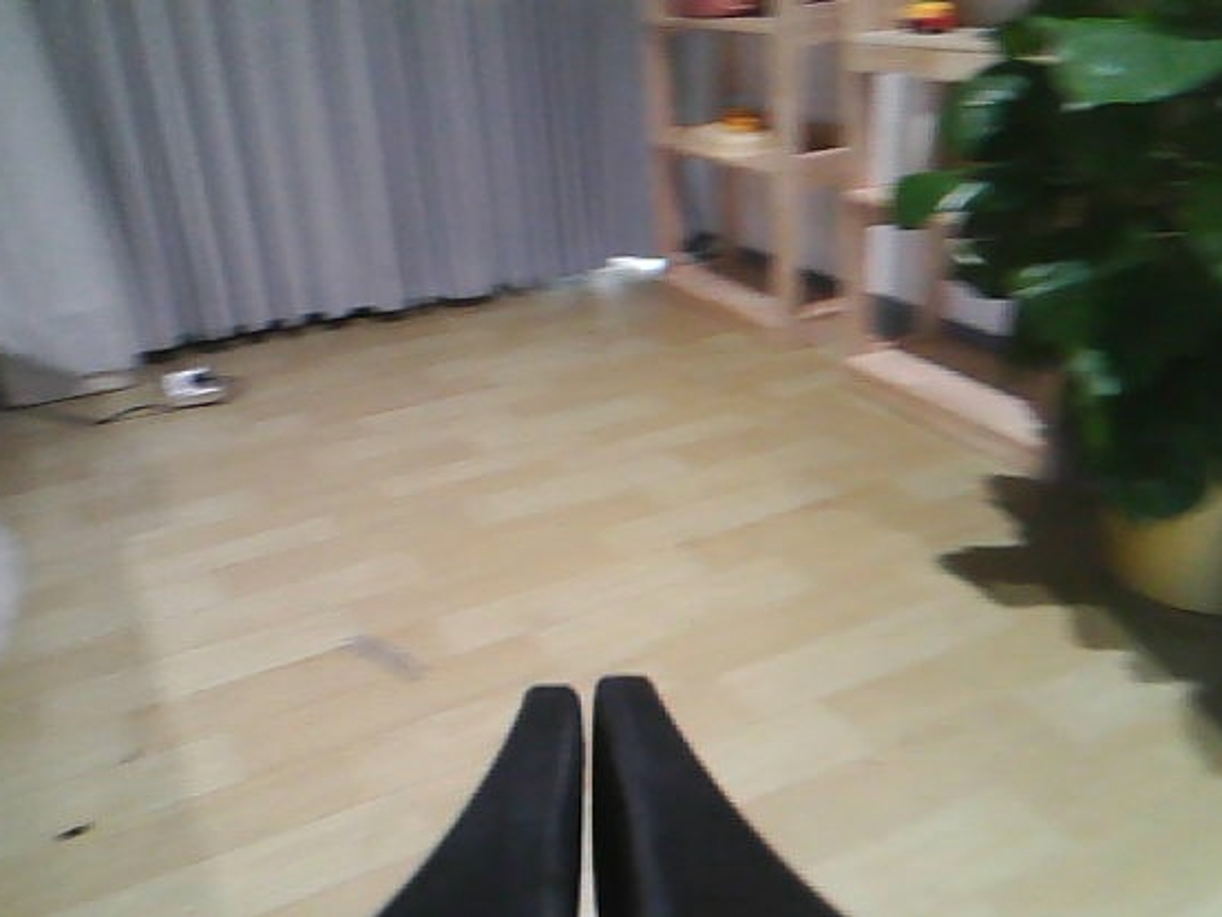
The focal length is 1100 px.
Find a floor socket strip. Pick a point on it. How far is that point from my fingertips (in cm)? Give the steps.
Where the fingertips would meet: at (583, 759), depth ≈ 12.0 cm
Floor socket strip: at (186, 387), depth ≈ 287.8 cm
Forward = object depth − fingertip depth = 287.8 − 12.0 = 275.8 cm
Right of the fingertips ≈ -102.8 cm
Down from the fingertips ≈ -28.3 cm
Straight-line distance = √(forward² + right² + down²) = √(275.8² + (-102.8)² + (-28.3)²) = 295.7 cm
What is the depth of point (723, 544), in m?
1.871
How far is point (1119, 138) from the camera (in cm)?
135.5
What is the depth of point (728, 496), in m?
2.027
